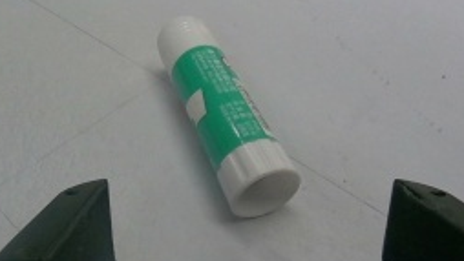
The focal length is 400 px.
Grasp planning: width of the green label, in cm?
about 2.3 cm
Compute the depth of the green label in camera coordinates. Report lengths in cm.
about 14.2 cm
